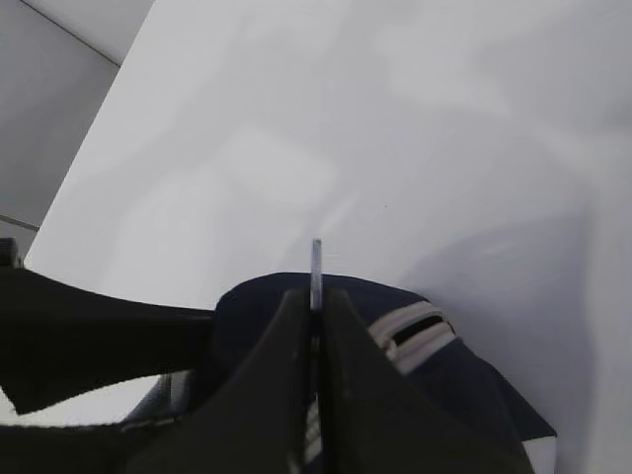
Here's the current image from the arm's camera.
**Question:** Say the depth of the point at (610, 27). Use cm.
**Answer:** About 33.4 centimeters

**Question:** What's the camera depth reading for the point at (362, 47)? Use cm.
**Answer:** About 44.7 centimeters

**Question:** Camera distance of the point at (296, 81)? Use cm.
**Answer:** About 47.9 centimeters

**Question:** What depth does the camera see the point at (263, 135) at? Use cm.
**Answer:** About 47.7 centimeters

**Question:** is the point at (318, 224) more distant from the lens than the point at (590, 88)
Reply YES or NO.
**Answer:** YES

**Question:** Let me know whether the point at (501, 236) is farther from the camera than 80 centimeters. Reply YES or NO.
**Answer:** NO

